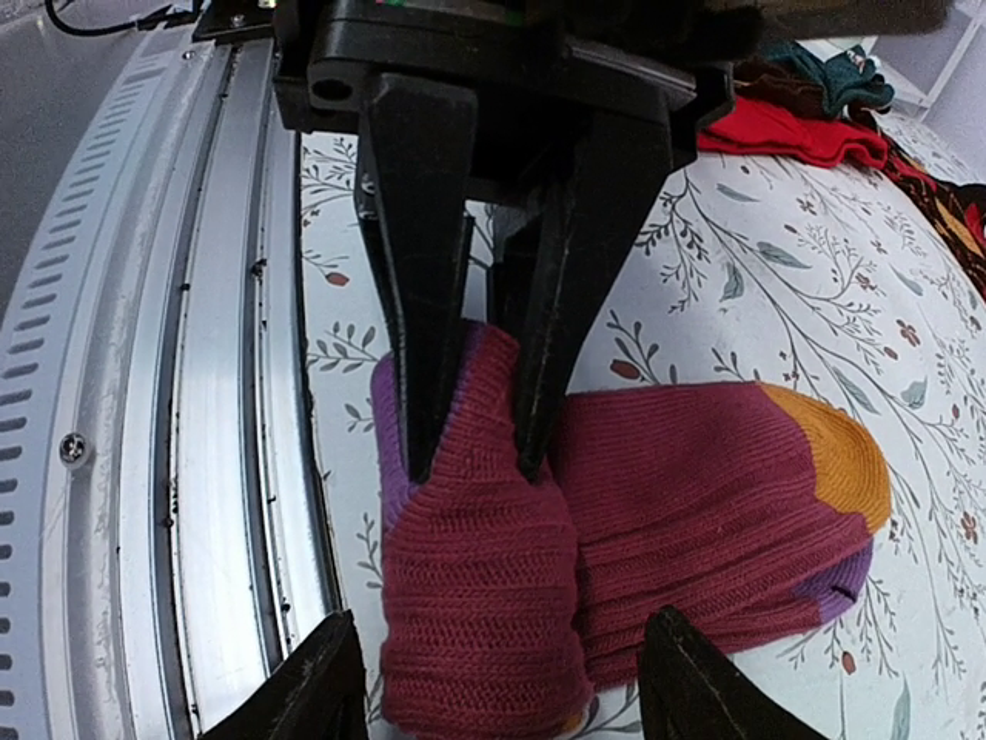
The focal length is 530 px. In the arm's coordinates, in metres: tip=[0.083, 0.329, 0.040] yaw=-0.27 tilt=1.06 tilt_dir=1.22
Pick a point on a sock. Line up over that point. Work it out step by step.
Sock: at (731, 501)
Where the gripper would land: (502, 635)
Gap right in the picture ≈ 0.064 m
Gap up in the picture ≈ 0.033 m
Picture right, in the arm's axes = (cos(yaw), sin(yaw)) = (cos(-0.27), sin(-0.27)) = (0.964, -0.267)
Picture up, in the arm's axes = (-sin(yaw), cos(yaw)) = (0.267, 0.964)
Move = gap right × picture right + gap up × picture up = 0.064 × (0.964, -0.267) + 0.033 × (0.267, 0.964) = (0.071, 0.015) m
New position = tip + move = (0.083, 0.329) + (0.071, 0.015) = (0.154, 0.344) m
Length of the move = √(0.071² + 0.015²) = 0.073 m
Lined up already (within 0.02 m)? 0.073 ≥ 0.02, so no
